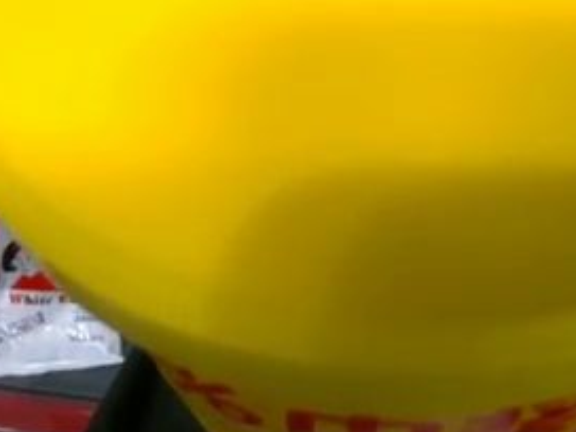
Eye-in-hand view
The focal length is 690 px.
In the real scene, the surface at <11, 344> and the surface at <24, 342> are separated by 0.5 in, point to point.
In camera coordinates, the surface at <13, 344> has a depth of 25.8 in.
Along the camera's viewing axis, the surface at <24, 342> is 25.8 in out.
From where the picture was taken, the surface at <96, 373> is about 25.6 in away.
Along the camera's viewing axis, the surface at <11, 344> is 25.8 in out.
